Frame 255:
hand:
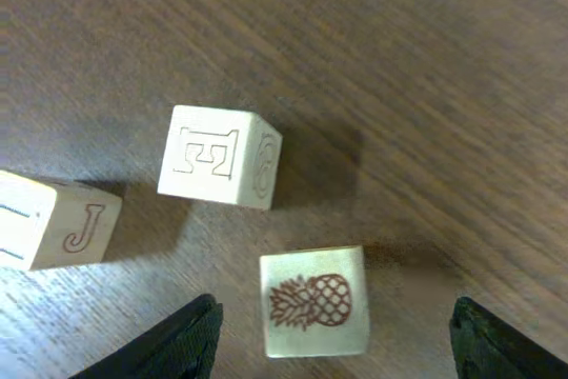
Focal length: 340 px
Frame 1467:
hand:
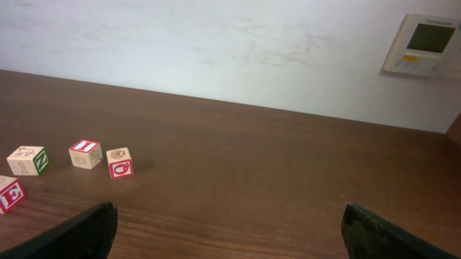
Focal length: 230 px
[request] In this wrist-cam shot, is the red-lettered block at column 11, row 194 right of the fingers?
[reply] Nope.
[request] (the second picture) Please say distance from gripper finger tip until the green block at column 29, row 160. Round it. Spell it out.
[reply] Thirty-four centimetres.
